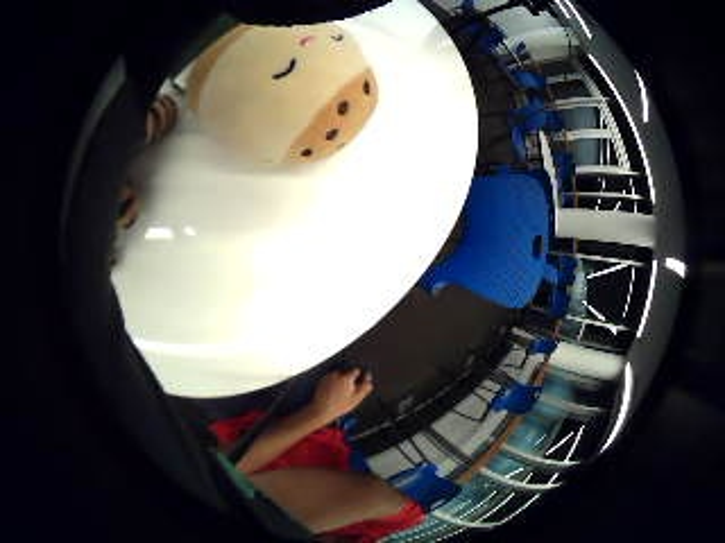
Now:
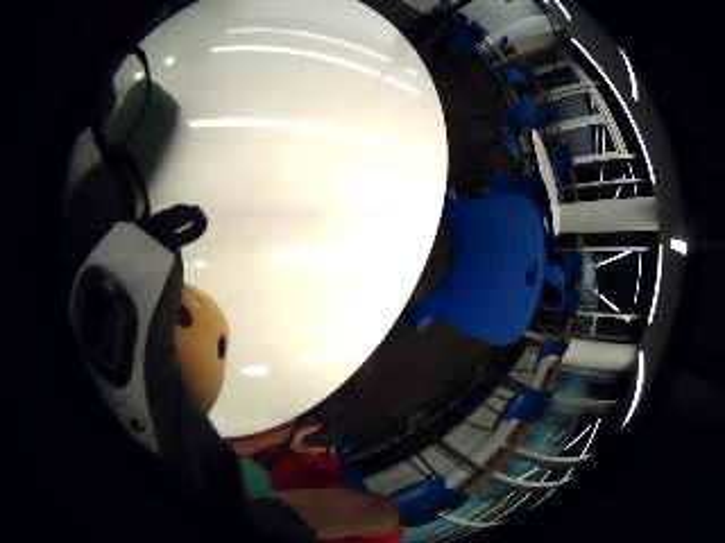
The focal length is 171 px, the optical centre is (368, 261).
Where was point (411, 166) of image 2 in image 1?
[454, 118]
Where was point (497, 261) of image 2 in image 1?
[510, 232]
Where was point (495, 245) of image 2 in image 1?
[508, 218]
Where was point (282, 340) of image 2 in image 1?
[339, 237]
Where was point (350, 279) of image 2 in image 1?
[410, 189]
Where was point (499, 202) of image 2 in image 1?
[513, 180]
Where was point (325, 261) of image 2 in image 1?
[391, 165]
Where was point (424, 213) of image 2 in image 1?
[465, 158]
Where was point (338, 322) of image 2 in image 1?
[398, 230]
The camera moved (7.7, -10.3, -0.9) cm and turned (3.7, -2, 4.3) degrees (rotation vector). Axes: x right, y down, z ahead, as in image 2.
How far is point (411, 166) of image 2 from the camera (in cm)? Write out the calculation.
In image 1: (454, 118)
Lens distortion: too large to triangulate
Depth by eye ≈ 25.0 cm
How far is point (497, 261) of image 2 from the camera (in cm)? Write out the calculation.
In image 1: (510, 232)
Lens distortion: too large to triangulate
Depth by eye ≈ 46.7 cm
